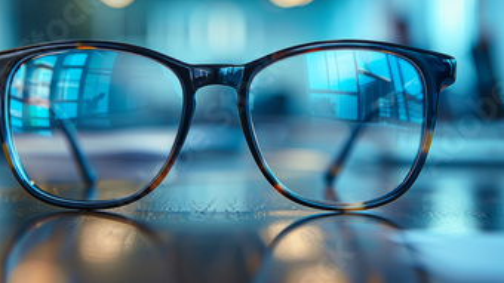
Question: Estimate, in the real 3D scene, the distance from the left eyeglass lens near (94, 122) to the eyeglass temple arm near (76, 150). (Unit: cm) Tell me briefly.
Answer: Around 1.1 cm, point to point.

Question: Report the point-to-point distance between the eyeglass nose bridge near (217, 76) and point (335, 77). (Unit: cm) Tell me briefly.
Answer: Around 3.7 cm.

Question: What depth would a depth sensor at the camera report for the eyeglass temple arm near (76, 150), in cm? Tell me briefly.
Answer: Depth: 15.4 cm.

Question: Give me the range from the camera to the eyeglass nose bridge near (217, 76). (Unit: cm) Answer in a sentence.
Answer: It's about 13.7 cm away.

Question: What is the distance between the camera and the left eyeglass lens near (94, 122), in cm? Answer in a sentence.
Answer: The depth is 15.6 cm.

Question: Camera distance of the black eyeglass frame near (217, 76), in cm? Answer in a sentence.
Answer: The black eyeglass frame near (217, 76) sits about 13.7 cm away.

